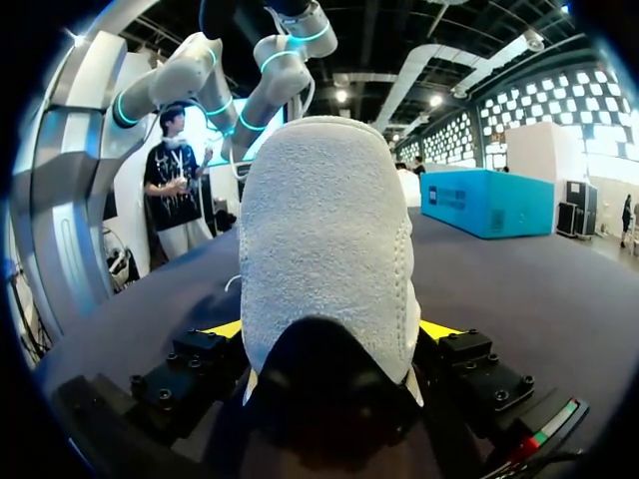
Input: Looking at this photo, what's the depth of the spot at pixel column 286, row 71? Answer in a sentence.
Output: In this image, the depth of the spot at pixel column 286, row 71 is roughly 32.1 cm.
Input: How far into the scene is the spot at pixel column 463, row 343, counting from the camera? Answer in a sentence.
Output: Relative to the camera, the spot at pixel column 463, row 343 sits at a depth of 6.5 cm.
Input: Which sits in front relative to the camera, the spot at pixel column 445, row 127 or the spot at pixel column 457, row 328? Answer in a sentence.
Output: In the comparison between the spot at pixel column 445, row 127 and the spot at pixel column 457, row 328, the closer to the camera is the spot at pixel column 457, row 328.
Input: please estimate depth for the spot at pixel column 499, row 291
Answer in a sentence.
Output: The distance from the camera to the spot at pixel column 499, row 291 comes out to 16.9 cm.
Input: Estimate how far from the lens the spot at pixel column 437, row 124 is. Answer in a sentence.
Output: The distance from the camera to the spot at pixel column 437, row 124 is 593.2 cm.
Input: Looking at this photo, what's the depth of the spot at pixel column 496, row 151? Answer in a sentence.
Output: The distance from the camera to the spot at pixel column 496, row 151 is 423.6 cm.
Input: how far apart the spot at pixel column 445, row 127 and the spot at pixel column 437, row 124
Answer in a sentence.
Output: The distance separating the spot at pixel column 445, row 127 and the spot at pixel column 437, row 124 is roughly 38.4 cm.
